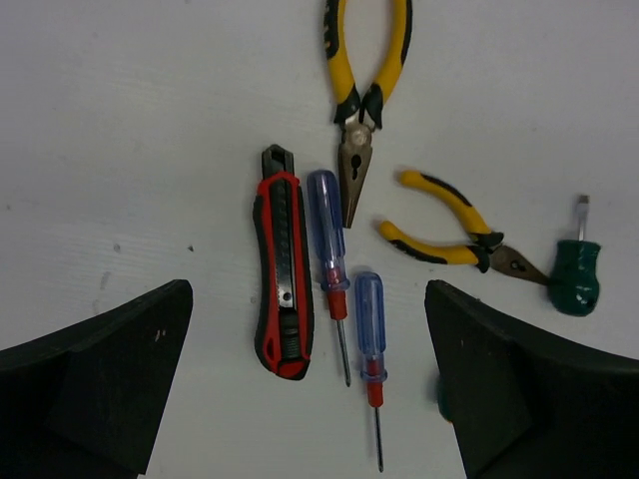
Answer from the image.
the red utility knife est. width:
31 millimeters.
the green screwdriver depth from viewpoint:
297 millimeters.
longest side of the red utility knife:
153 millimeters.
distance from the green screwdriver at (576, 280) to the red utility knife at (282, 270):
227 millimeters.
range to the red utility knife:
248 millimeters.
